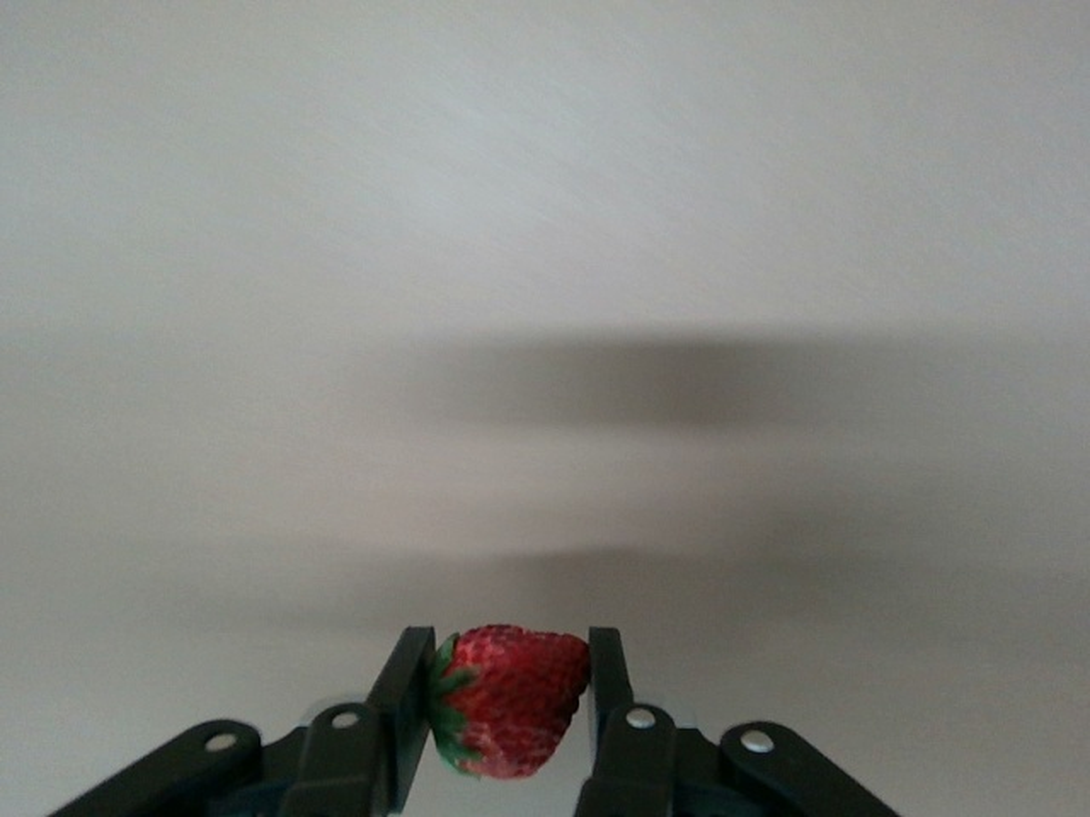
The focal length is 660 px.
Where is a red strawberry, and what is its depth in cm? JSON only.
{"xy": [504, 685], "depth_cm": 13.3}
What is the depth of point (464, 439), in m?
0.220
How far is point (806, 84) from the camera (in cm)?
18.7
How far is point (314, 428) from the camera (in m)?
0.224
